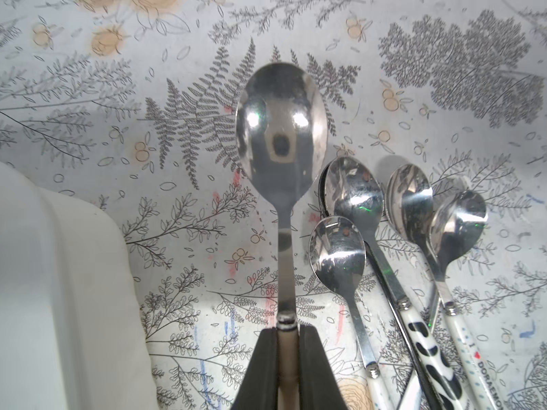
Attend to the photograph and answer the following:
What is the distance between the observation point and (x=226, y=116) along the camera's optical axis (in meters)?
0.166

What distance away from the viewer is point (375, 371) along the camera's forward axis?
0.465ft

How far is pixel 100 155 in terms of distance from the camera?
0.537 ft

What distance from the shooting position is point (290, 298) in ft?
0.306

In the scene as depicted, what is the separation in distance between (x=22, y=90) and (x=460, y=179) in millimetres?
314

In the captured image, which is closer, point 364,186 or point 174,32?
point 364,186

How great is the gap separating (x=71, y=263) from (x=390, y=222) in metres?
0.172

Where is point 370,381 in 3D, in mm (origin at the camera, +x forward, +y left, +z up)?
(144, -62, -105)

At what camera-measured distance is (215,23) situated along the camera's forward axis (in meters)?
0.173

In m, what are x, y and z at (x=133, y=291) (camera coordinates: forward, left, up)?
(0.145, 0.085, -0.049)

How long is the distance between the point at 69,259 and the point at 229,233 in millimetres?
80

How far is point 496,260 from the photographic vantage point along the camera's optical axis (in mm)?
155

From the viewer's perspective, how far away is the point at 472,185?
0.530 ft

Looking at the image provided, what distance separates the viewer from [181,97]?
0.167 metres

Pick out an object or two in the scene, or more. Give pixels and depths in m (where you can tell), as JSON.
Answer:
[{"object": "white storage box", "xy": [23, 266], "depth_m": 0.092}, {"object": "large steel spoon", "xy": [281, 123]}]

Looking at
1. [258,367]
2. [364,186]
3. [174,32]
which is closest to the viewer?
[258,367]

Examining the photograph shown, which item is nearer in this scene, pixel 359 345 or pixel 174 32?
pixel 359 345

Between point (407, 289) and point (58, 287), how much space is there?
18.8 centimetres
